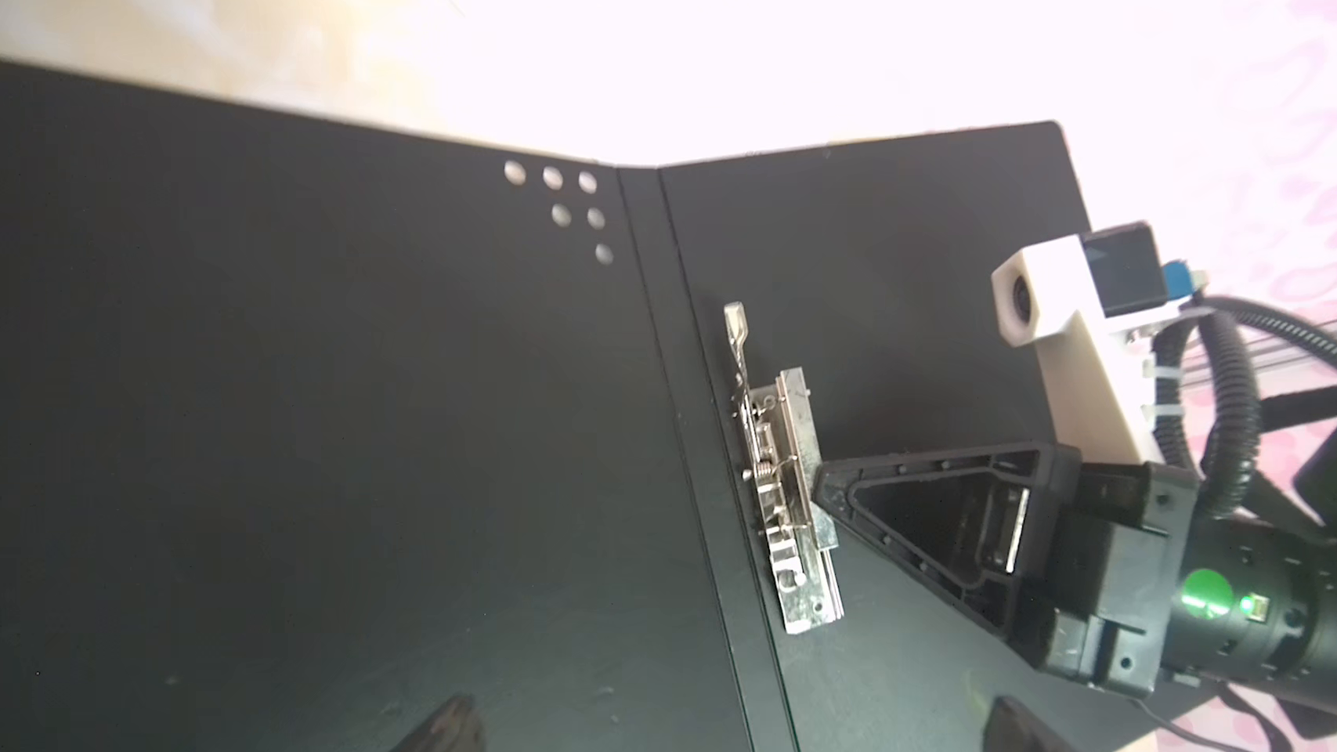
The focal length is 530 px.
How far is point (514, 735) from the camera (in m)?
0.17
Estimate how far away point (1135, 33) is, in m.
0.45
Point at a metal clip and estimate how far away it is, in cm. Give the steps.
Position in the image: (775, 417)
Edge pixels: (744, 472), (820, 457)
Size in pixels = √((820 - 744)² + (472 - 457)²) = 77 px
True size ≈ 3.5 cm
Depth = focal length · true size / size in pixels = 530 · 3.5 / 77 = 24.1 cm
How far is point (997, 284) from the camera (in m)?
0.21
